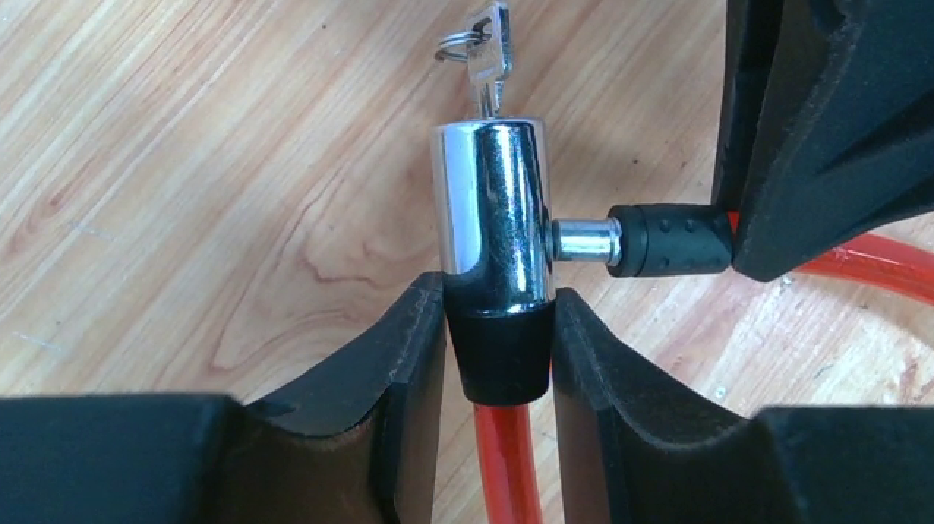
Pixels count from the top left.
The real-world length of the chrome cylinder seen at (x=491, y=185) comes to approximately 40 mm.
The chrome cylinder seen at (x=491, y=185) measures 23 mm across.
